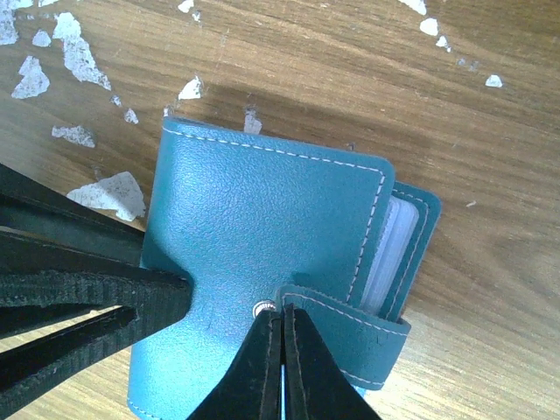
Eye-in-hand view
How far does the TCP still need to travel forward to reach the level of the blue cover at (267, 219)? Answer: Approx. 1.3 cm.
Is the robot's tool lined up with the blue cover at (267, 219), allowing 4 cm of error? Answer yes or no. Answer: Yes.
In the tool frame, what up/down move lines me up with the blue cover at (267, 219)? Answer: 2.8 cm up.
